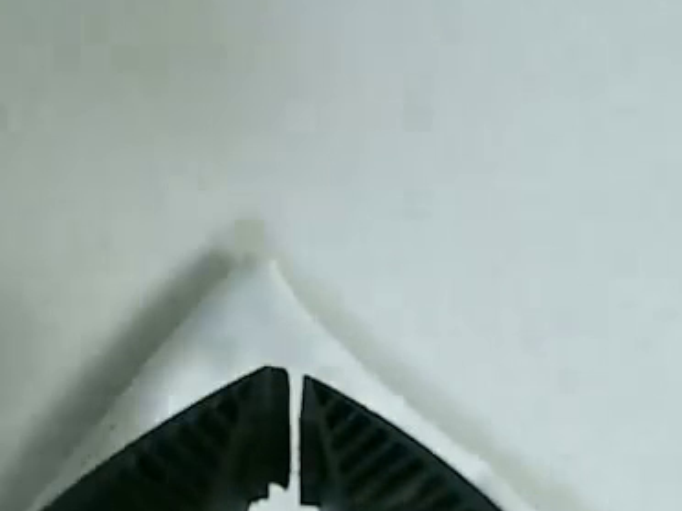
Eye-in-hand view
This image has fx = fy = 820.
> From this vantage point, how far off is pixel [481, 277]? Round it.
About 0.20 m.
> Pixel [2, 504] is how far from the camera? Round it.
About 0.19 m.
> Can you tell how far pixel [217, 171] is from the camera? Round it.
About 0.19 m.
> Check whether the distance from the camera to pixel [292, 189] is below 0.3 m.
Yes.
